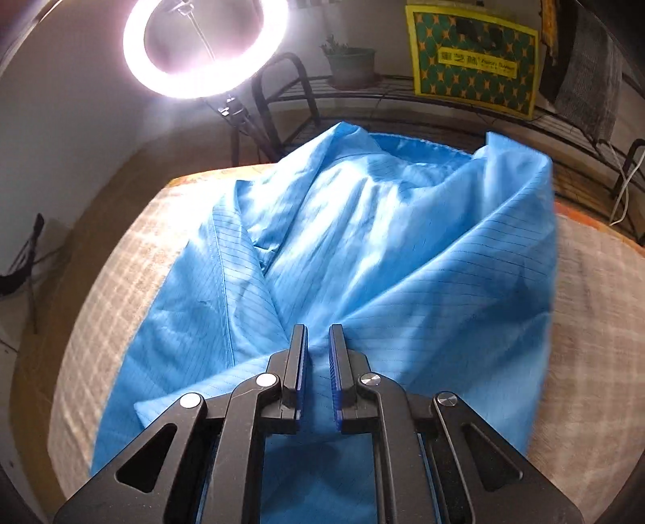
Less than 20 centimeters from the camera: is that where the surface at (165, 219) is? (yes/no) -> no
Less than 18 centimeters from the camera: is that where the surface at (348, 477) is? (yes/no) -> yes
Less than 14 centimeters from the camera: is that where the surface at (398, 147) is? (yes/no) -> no
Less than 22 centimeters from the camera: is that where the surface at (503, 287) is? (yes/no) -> yes
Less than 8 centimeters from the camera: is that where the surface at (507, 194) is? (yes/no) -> no
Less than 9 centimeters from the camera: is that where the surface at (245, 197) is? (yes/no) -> no
